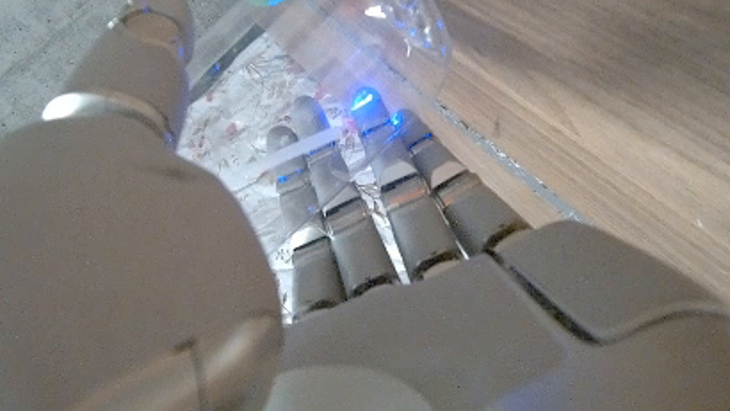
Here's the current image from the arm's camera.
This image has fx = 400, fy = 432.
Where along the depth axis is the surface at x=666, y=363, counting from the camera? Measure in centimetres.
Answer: 5.5 centimetres
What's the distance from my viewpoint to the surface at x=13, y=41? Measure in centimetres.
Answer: 68.8 centimetres
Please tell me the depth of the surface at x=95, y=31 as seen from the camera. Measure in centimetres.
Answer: 75.1 centimetres
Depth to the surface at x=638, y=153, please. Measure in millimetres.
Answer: 167 millimetres
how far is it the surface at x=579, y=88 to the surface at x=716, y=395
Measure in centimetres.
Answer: 14.2 centimetres
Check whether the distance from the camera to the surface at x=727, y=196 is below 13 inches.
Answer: yes
